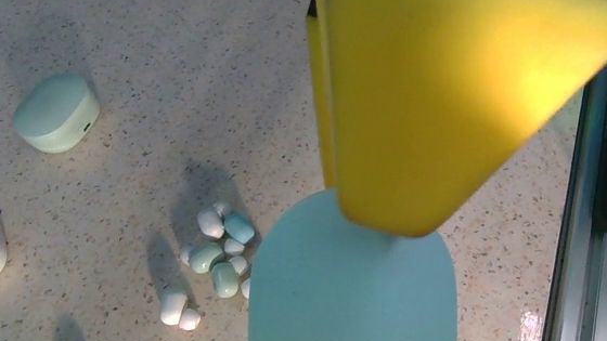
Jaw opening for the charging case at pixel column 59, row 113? About 5.6 centimetres.
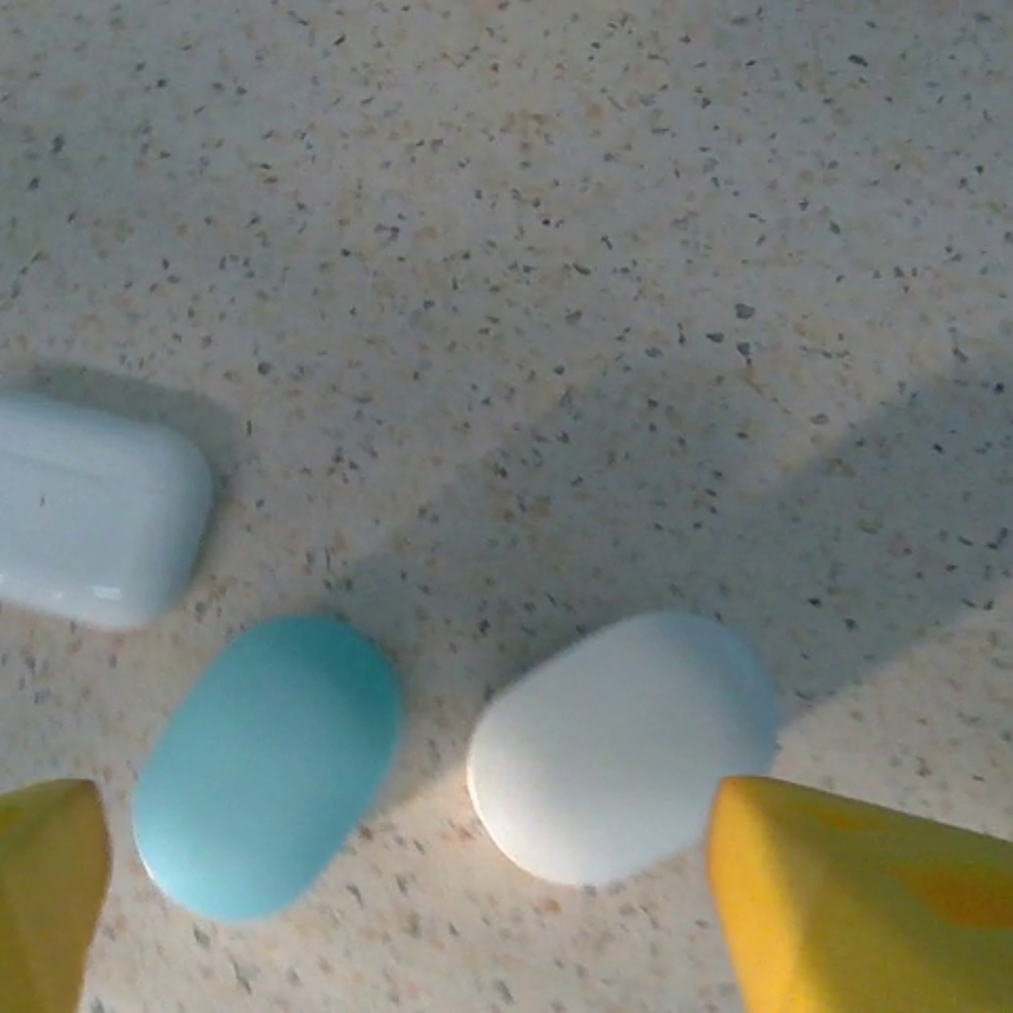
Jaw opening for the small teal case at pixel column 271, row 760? About 3.9 centimetres.
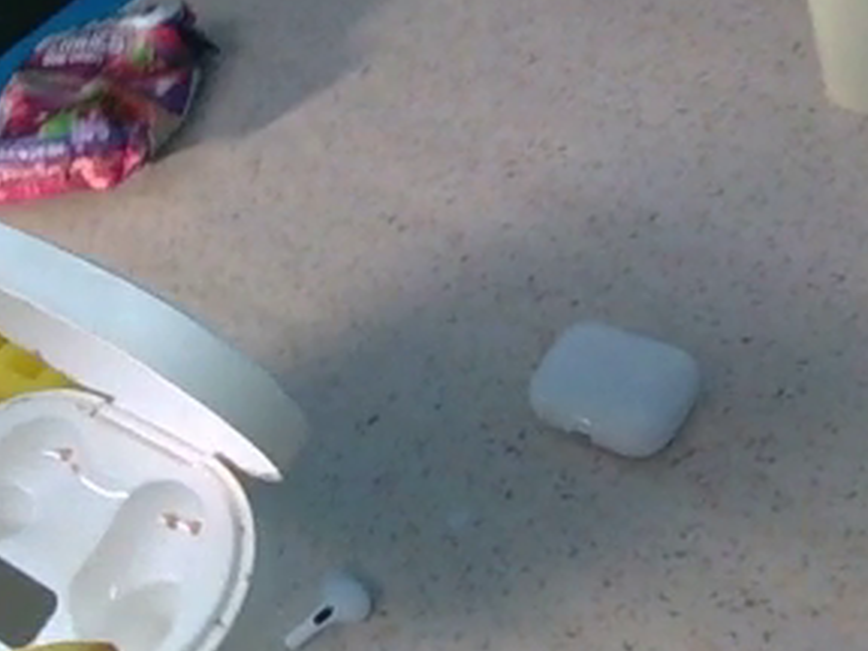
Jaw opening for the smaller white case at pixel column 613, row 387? About 5.7 centimetres.
